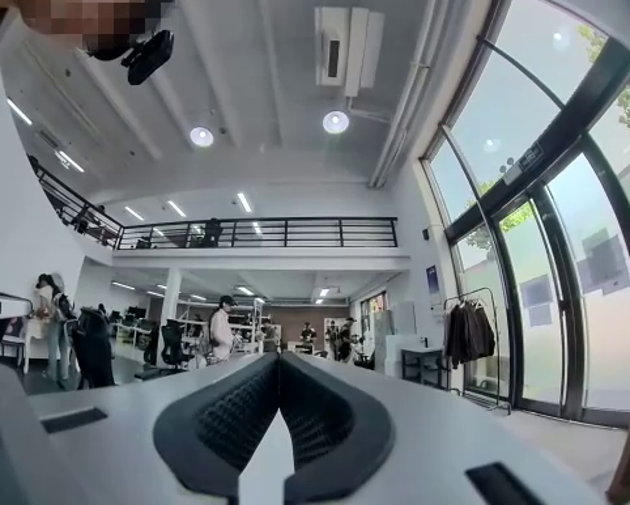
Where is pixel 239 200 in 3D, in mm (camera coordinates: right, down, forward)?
(-2581, -1830, 6448)

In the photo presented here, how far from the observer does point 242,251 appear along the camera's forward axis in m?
4.173

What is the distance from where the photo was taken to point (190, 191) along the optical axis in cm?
524.5

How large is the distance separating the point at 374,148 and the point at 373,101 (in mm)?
1472

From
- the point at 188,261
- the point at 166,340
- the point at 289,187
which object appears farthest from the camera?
the point at 289,187

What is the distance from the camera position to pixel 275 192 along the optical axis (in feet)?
16.683

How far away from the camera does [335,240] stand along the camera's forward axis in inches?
182.80

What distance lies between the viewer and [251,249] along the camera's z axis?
4201mm

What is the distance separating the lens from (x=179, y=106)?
378.1cm

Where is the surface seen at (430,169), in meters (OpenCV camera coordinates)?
(2.466, -1.724, 3.821)

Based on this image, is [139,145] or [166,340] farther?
[139,145]

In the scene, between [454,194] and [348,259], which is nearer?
[454,194]

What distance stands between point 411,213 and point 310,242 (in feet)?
7.569

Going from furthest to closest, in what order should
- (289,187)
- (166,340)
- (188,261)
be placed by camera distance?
(289,187), (188,261), (166,340)

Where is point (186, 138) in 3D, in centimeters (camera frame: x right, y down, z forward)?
(-369.5, -347.9, 464.0)

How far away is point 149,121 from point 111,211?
4.799 metres

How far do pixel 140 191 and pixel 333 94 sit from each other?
21.381ft

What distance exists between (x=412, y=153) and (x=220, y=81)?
459.0 centimetres

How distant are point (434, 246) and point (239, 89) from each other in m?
5.392

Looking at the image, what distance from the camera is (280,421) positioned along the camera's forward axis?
742 mm

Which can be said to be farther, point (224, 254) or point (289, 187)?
point (289, 187)

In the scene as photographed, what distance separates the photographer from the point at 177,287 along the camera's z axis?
3.877 m

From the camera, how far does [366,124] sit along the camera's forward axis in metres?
4.606
